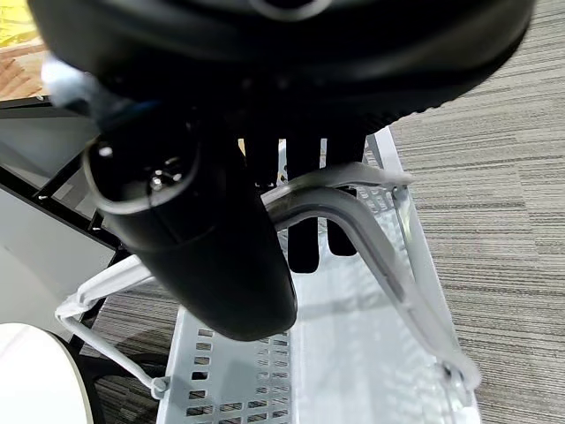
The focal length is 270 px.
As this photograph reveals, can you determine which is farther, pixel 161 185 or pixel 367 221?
pixel 367 221

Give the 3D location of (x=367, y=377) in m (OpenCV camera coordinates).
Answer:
(0.106, 0.193, 0.330)

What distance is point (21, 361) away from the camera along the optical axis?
19.49 inches

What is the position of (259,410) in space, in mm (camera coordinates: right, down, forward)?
(-26, 215, 304)

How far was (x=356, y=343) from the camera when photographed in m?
0.355

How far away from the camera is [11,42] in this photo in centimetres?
35.4

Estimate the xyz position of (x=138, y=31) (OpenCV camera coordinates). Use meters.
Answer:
(-0.022, -0.029, 0.041)

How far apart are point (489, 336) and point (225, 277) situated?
0.656 meters

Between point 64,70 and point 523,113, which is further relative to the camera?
point 523,113

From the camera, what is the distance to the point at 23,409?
427mm

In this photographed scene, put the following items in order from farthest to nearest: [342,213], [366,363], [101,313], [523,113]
[101,313], [523,113], [366,363], [342,213]

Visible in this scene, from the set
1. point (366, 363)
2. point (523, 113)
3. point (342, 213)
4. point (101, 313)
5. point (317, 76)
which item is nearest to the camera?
point (317, 76)

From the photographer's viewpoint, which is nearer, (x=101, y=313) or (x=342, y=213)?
(x=342, y=213)

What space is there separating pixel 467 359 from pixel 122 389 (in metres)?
0.993

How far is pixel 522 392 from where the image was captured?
18.06 inches

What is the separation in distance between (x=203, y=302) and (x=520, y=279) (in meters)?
0.708

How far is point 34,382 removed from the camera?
452 millimetres

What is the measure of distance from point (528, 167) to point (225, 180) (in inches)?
34.63

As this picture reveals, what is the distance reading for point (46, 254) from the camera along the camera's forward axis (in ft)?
2.690

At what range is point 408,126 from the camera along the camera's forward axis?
89.6cm

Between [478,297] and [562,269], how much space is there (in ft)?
0.534

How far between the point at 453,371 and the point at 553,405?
0.530 metres

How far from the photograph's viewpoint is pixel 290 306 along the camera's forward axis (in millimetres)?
81
